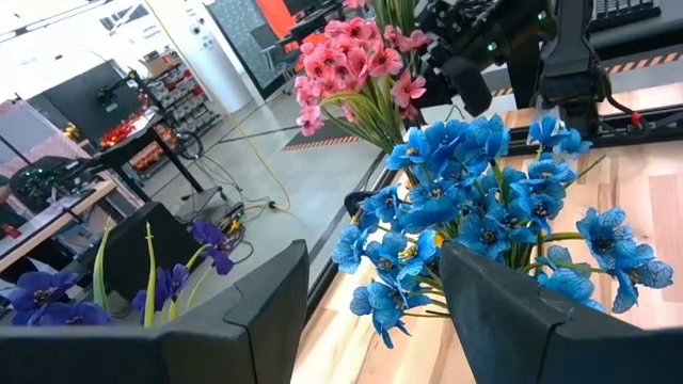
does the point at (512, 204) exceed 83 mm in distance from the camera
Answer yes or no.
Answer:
yes
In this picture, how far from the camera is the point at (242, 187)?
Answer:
355.6 cm
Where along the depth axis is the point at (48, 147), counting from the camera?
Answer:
298.3 cm
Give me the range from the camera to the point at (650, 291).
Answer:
38.3 cm
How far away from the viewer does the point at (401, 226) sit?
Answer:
20.5 cm
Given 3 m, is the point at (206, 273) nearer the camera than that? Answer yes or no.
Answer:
yes
